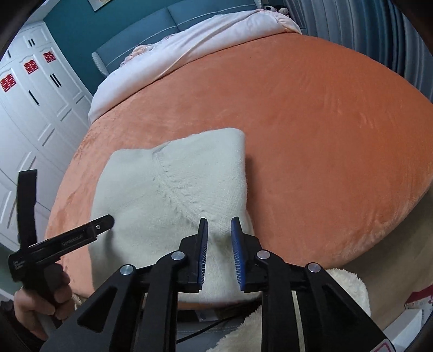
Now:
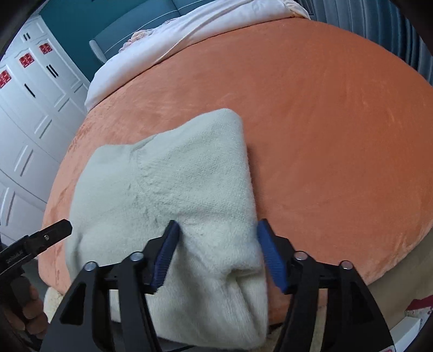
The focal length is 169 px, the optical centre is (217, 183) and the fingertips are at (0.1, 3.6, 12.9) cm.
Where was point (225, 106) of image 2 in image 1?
[223, 120]
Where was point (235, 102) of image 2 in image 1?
[231, 116]
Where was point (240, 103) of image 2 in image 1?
[235, 117]
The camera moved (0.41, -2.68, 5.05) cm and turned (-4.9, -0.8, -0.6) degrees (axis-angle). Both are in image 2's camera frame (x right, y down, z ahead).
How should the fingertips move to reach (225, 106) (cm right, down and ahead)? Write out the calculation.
Same point in image 1: (223, 120)
Lens distortion: small
With the camera's turn undone = (223, 120) rotated by (4.9, 0.8, 0.6) degrees = (226, 103)
Disparity in y = 103 - 106 = -3 px, too small to triangulate
Depth by eye: about 28.0 cm
Right of the camera: about 1.5 cm
Down from the camera: about -13.9 cm
From the fingertips = (right, down, depth) - fingertips = (1.5, -13.9, 28.0) - (0.1, 3.6, 12.9) = (1.4, -17.5, 15.1) cm
If I closed now, would that point be between the fingertips? no
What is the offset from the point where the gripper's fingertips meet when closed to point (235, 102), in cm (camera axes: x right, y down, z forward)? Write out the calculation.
Same point in image 1: (231, 116)
Lens distortion: small
With the camera's turn undone = (231, 116) rotated by (4.9, 0.8, 0.6) degrees = (235, 99)
Disparity in y = 99 - 102 = -3 px, too small to triangulate
Depth by eye: about 27.6 cm
Right of the camera: about 3.2 cm
Down from the camera: about -14.5 cm
From the fingertips = (right, down, depth) - fingertips = (3.2, -14.5, 27.6) - (0.1, 3.6, 12.9) = (3.1, -18.1, 14.7) cm
If I closed now, would that point be between the fingertips? no
